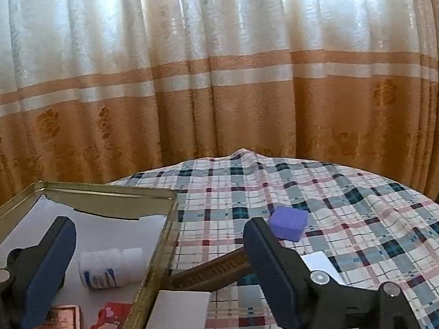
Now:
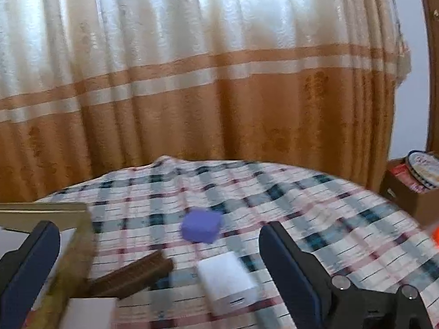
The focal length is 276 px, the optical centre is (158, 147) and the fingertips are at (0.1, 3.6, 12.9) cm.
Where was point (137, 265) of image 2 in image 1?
[225, 259]
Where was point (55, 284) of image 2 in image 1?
[149, 274]
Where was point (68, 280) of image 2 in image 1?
[157, 270]
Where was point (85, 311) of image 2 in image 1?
[176, 305]
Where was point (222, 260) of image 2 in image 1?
[314, 259]
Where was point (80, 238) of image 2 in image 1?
[170, 227]
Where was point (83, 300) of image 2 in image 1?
[174, 293]
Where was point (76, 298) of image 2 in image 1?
[166, 291]
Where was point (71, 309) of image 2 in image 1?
[161, 302]
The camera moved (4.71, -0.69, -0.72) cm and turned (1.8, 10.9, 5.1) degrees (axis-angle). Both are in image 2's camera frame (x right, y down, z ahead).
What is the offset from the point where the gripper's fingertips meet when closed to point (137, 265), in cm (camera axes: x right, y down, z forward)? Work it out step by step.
Same point in image 1: (225, 259)
Lens distortion: too large to triangulate
Estimated depth ≈ 24.5 cm
Right of the camera ≈ -1.9 cm
Down from the camera ≈ 11.2 cm
Offset = (right, down, depth) - fingertips = (-1.9, 11.2, 24.5) - (0.1, 3.6, 12.9) = (-2.0, 7.6, 11.6) cm
Is that point where the fingertips would close? no
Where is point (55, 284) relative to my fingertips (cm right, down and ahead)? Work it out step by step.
Same point in image 1: (149, 274)
Lens distortion: too large to triangulate
Estimated depth ≈ 18.1 cm
Right of the camera ≈ -7.9 cm
Down from the camera ≈ 10.4 cm
Offset = (right, down, depth) - fingertips = (-7.9, 10.4, 18.1) - (0.1, 3.6, 12.9) = (-8.0, 6.8, 5.2) cm
Is that point where the fingertips would close? no
